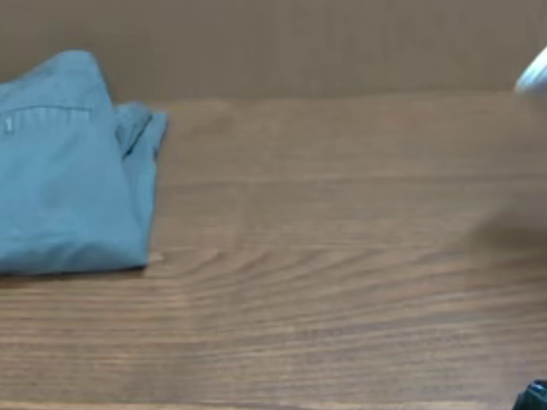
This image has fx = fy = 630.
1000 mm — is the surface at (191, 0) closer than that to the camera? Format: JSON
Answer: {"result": true}
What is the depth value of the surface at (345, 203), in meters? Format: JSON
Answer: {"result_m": 0.447}
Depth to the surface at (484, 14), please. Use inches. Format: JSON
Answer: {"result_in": 22.2}
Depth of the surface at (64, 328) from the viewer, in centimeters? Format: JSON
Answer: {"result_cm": 34.6}
